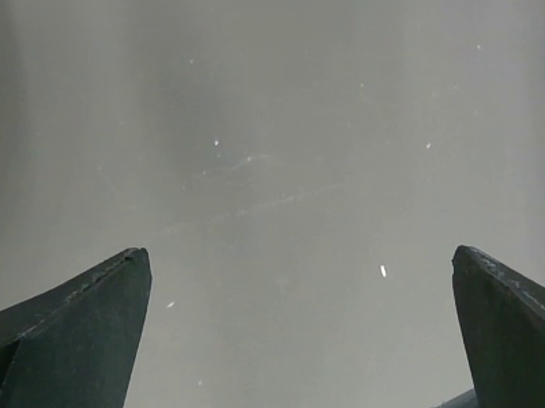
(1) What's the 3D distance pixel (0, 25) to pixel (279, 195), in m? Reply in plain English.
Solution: Straight-line distance, pixel (0, 25) to pixel (279, 195): 0.166 m.
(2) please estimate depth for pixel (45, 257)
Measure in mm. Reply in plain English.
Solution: Pixel (45, 257) lies at roughly 269 mm from the camera.
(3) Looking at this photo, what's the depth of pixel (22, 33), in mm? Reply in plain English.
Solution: Pixel (22, 33) sits 251 mm from the camera.
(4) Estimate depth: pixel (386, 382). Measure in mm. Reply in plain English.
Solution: Pixel (386, 382) appears at a camera distance of 369 mm.
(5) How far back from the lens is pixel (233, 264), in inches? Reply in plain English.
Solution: Pixel (233, 264) is at a depth of 12.2 in.
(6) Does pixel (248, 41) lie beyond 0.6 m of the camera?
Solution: No.
